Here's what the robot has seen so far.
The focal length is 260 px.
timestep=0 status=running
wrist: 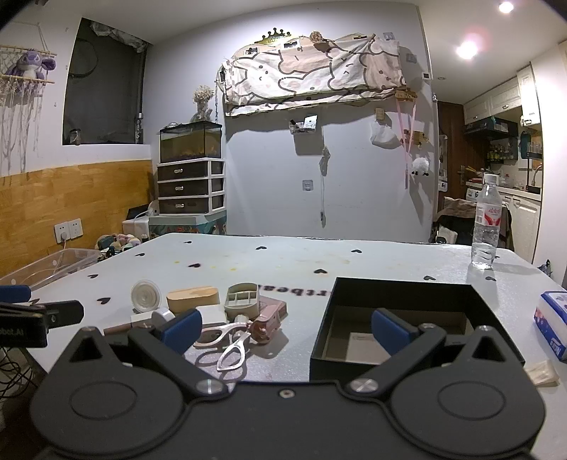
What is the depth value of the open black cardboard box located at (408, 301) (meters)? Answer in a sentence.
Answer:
It's roughly 0.32 meters from the lens.
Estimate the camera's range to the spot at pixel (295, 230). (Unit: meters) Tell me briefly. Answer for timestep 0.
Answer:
Depth: 1.37 meters.
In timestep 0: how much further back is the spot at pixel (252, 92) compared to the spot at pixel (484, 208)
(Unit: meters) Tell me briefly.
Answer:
About 0.71 meters.
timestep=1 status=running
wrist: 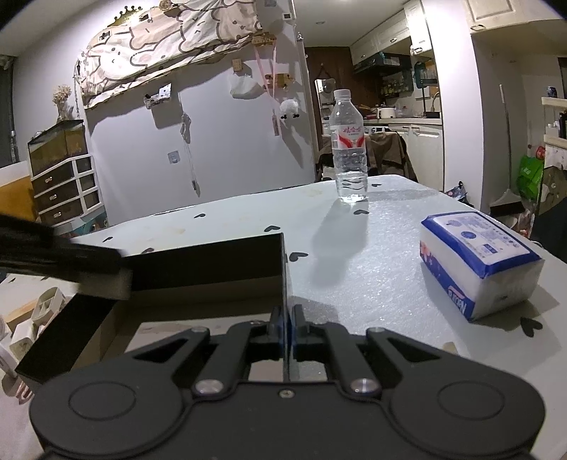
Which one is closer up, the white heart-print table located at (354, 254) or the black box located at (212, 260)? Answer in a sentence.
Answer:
The black box sits closer.
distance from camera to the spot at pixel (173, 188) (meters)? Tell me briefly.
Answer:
About 1.15 meters.
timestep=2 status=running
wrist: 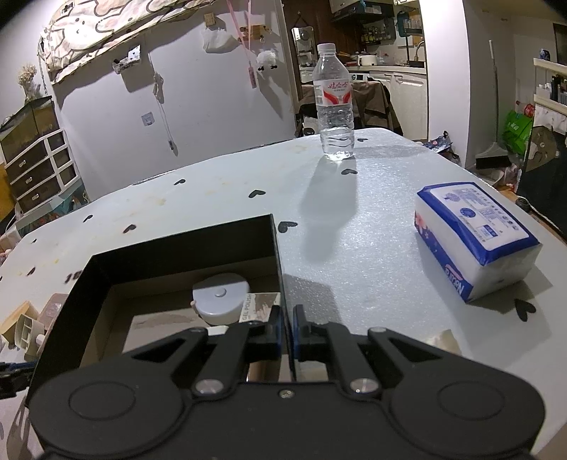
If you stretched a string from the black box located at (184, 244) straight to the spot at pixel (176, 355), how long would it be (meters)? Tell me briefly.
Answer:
Around 0.17 meters, point to point.
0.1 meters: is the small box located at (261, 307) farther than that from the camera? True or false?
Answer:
True
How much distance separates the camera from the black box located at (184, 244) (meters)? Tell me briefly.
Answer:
0.22 meters, roughly.
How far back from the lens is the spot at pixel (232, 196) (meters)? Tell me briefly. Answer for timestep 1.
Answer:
1.20 meters.
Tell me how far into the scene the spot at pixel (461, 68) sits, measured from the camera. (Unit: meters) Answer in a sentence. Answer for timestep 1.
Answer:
It's about 1.07 meters away.
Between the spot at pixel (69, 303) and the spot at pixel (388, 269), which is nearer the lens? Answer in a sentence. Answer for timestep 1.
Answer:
The spot at pixel (69, 303) is closer to the camera.
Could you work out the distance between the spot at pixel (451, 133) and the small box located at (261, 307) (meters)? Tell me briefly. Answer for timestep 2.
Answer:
1.74 meters or so.
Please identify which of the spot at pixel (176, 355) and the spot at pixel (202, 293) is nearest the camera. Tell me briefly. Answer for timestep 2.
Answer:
The spot at pixel (176, 355).
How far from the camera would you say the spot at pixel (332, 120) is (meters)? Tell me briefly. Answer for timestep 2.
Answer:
Estimated at 0.42 meters.
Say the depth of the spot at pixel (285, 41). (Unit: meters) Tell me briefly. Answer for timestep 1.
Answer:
0.92 meters from the camera.
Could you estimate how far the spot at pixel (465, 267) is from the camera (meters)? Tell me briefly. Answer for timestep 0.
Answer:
Approximately 0.51 meters.
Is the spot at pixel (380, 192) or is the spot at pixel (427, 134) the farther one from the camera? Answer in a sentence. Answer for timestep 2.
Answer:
The spot at pixel (427, 134) is further away.
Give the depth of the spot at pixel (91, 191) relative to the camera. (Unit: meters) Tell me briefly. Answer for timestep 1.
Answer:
About 1.01 meters from the camera.
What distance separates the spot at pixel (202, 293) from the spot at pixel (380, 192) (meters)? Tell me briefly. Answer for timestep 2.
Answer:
roughly 0.26 meters
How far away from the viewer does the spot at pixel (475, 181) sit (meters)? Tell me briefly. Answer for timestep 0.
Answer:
Close to 2.35 meters.
